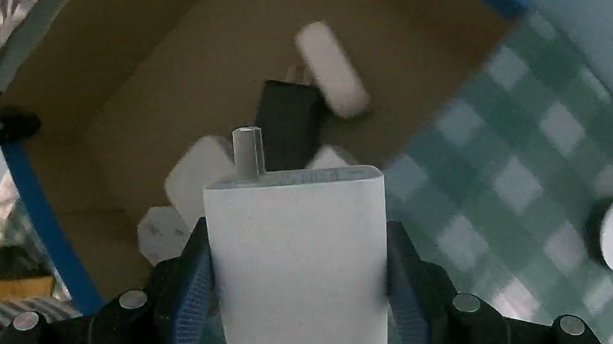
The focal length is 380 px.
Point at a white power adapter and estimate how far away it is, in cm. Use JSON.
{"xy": [296, 240], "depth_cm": 10.1}
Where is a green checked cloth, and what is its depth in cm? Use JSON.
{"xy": [496, 193], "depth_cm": 24.7}
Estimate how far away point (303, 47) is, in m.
0.25
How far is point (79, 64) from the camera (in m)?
0.26
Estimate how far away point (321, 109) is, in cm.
25.7
